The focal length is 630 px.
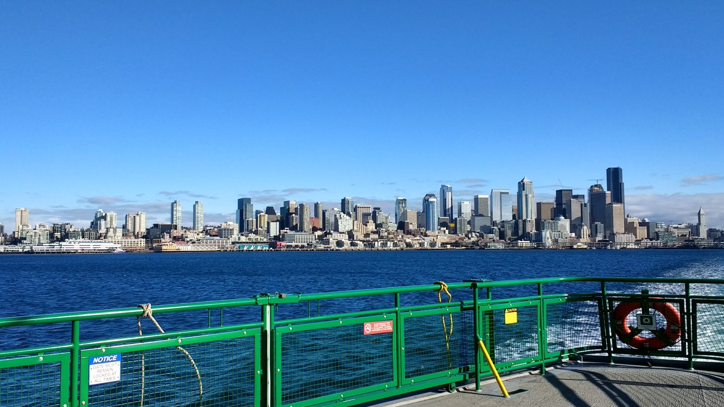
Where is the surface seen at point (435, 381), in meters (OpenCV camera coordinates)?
(0.88, 2.14, 7.63)

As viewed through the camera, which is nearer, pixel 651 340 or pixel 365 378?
pixel 365 378

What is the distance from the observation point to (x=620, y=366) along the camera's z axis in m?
9.39

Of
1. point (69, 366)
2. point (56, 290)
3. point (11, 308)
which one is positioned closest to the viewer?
point (69, 366)

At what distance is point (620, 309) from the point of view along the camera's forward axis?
9641mm

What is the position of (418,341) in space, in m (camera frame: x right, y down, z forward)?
(0.68, 1.66, 7.62)

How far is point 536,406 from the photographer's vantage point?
7108 mm

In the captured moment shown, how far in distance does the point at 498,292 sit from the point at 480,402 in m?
27.8

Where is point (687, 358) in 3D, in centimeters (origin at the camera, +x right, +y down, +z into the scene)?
(470, 223, 922)

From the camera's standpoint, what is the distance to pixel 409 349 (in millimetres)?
7470

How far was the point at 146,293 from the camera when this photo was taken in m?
51.2

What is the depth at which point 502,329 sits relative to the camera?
337 inches

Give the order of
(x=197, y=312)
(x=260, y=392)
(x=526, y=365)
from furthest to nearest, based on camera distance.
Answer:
(x=197, y=312) → (x=526, y=365) → (x=260, y=392)

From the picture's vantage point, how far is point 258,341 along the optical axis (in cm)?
620

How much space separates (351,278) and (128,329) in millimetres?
51808

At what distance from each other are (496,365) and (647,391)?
5.92 ft

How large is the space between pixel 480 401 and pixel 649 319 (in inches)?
137

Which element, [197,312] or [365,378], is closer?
[365,378]

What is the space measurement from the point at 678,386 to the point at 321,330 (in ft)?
15.3

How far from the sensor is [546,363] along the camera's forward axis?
9583 mm

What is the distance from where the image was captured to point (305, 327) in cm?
651

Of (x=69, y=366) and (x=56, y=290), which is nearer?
(x=69, y=366)

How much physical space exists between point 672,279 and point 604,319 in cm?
119
